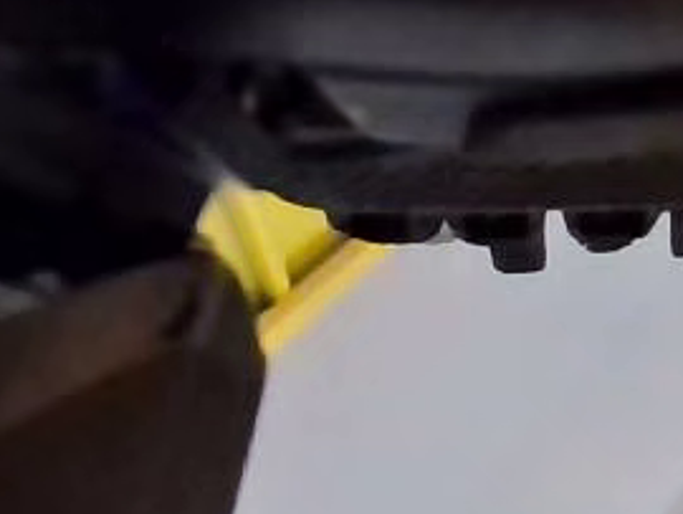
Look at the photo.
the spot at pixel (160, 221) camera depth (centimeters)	6
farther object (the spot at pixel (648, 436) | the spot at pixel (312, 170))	spot at pixel (648, 436)
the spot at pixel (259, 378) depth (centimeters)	8
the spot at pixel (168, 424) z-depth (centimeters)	7
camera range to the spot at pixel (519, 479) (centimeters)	74
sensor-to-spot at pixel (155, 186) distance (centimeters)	6
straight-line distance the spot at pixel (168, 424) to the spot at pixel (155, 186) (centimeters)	2
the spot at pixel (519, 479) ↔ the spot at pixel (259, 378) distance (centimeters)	73
